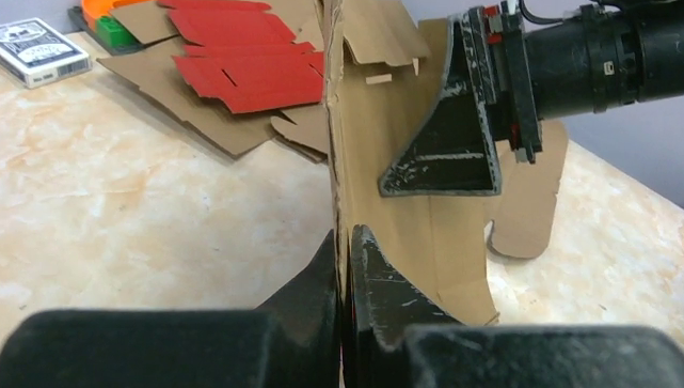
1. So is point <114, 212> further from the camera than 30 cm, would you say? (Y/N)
Y.
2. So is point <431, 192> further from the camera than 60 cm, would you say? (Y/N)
N.
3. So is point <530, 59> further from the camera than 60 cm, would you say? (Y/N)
N.
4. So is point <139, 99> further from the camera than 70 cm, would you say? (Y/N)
N.
